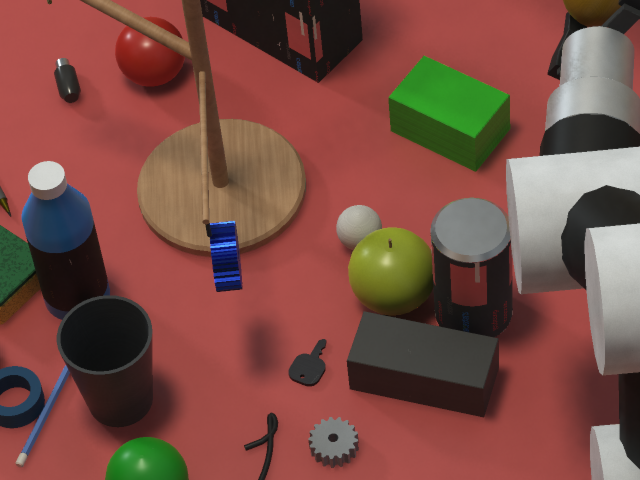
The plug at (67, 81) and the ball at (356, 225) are 33 centimetres apart.
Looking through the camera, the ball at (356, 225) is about 202 centimetres away.
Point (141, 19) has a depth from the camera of 196 centimetres.
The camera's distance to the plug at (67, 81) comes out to 217 centimetres.
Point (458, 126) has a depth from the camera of 206 centimetres.
